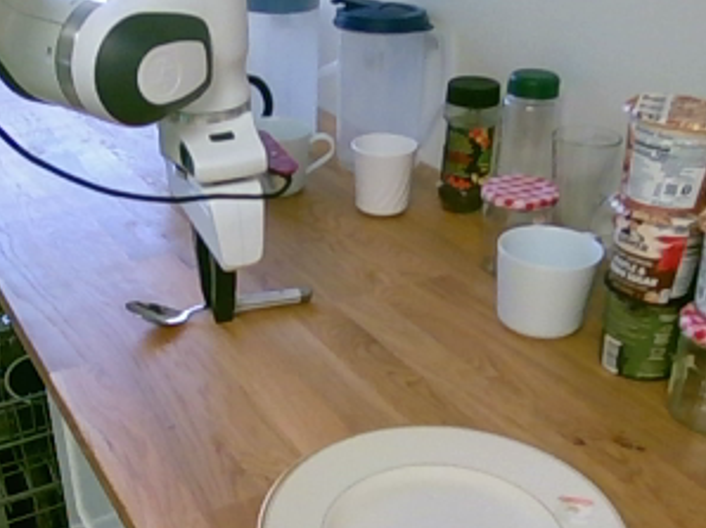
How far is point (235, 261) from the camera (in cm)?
79.9
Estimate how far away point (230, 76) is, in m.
0.774
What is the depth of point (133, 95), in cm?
69.4
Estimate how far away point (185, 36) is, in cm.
70.3
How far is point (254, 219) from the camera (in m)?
0.786
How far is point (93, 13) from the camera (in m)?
0.691
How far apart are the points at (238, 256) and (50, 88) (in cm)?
20.2
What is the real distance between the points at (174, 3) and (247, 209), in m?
0.171
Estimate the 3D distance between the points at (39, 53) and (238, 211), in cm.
19.9
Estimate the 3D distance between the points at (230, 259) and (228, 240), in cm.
1.8
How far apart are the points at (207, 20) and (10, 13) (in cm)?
15.5
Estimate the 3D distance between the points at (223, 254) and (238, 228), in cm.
2.6
